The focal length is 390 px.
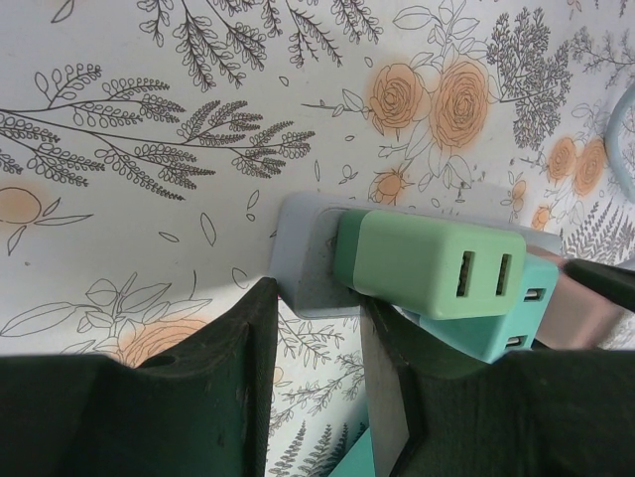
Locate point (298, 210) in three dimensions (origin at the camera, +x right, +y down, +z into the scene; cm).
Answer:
(-0.6, -1.0, 13.9)

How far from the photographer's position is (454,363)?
0.232ft

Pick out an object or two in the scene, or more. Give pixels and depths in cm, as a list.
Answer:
- pale-grey socket strip (303,244): 13.2 cm

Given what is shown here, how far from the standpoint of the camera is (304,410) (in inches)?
7.75

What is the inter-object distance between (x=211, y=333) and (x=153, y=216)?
0.056 meters

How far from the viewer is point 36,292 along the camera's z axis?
0.388 feet

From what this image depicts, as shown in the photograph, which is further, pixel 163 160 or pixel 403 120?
pixel 403 120

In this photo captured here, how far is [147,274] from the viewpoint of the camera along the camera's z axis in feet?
0.439

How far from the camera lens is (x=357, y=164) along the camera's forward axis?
0.541 ft

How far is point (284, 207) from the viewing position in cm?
15.1

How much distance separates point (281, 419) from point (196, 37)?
6.62 inches

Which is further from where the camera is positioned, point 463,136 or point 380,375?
point 463,136

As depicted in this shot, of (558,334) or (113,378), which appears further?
(558,334)

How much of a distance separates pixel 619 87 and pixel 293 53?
244 millimetres

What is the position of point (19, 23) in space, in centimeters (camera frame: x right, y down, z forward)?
(-7.4, -5.4, 9.7)

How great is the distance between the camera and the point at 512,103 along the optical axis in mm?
204

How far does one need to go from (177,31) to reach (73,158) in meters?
0.048

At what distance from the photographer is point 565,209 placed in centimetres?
26.8
